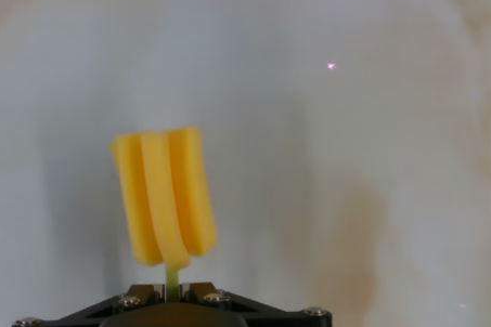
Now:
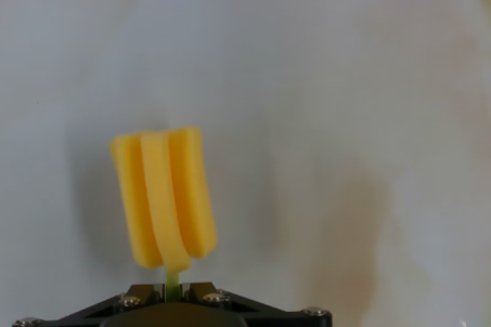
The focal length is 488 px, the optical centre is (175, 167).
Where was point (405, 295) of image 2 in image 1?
[404, 295]
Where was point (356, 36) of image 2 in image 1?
[352, 63]
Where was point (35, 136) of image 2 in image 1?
[65, 166]
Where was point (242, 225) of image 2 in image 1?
[255, 238]
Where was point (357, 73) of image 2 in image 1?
[354, 96]
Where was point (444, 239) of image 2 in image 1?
[438, 244]
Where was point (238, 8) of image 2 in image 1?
[245, 41]
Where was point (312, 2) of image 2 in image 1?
[312, 34]
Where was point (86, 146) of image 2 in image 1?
[111, 173]
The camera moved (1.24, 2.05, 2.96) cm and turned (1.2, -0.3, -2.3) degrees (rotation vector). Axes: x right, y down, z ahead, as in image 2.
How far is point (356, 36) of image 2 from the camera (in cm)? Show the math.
Same point in image 1: (352, 63)
Lens distortion: small
Without the rotation = (352, 63) rotated by (-1.2, 0.3, 2.3) degrees = (358, 81)
Shift in y = 81 - 36 = 45 px
Pixels from centre = 81 - 167 = -86 px
Depth = (focal length × move down - pixels from centre × move ahead) / shift = (488 × 2.05 - (-86) × 2.96) / 45 = (1000.4 - (-254.56)) / 45 = 1254.96 / 45 = 27.9 cm
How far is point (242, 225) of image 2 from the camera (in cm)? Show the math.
Same point in image 1: (255, 238)
Lens distortion: small
Without the rotation = (255, 238) rotated by (-1.2, 0.3, 2.3) degrees = (255, 252)
Shift in y = 252 - 225 = 27 px
Pixels from centre = 252 - 167 = 85 px
Depth = (focal length × move down - pixels from centre × move ahead) / shift = (488 × 2.05 - 85 × 2.96) / 27 = (1000.4 - 251.6) / 27 = 748.8 / 27 = 27.7 cm
